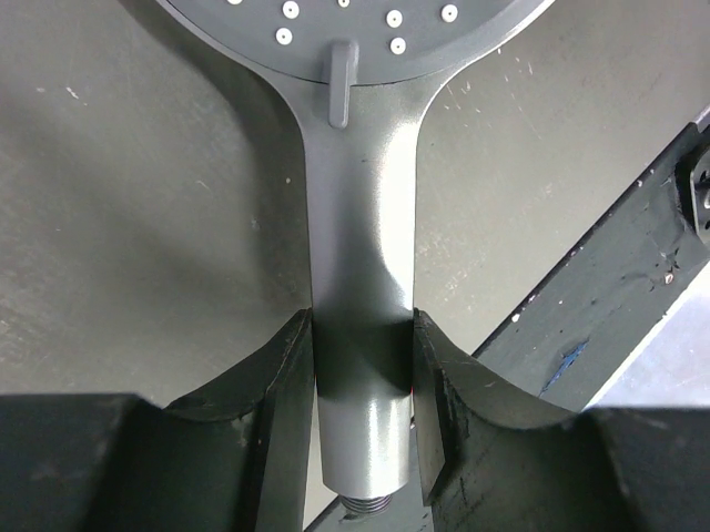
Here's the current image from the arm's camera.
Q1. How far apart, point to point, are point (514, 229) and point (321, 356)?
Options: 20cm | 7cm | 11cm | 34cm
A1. 11cm

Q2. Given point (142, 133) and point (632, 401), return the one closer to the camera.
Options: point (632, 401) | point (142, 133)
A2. point (142, 133)

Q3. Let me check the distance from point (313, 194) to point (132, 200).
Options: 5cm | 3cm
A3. 5cm

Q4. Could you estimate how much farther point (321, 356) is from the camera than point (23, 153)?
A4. 3cm.

